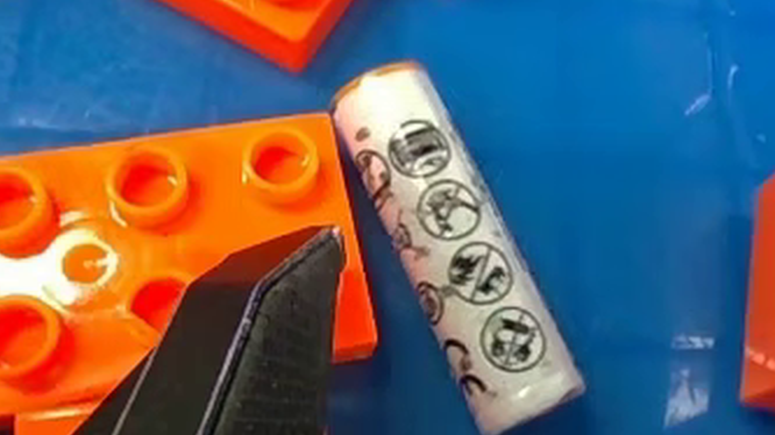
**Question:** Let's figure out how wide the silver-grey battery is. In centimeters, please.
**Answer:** 1.4 centimetres

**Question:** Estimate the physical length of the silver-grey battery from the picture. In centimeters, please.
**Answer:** 5.3 centimetres

